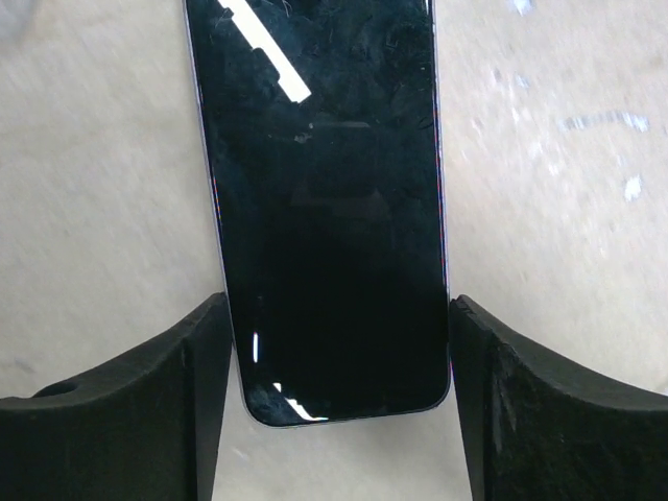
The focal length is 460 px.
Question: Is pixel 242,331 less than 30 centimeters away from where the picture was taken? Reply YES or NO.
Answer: YES

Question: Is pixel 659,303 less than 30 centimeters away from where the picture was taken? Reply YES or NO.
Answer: YES

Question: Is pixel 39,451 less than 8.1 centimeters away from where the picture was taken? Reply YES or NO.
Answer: YES

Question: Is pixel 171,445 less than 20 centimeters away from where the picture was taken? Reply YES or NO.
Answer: YES

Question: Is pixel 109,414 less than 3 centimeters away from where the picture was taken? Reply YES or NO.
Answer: NO

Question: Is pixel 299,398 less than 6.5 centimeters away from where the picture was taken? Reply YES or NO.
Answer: NO

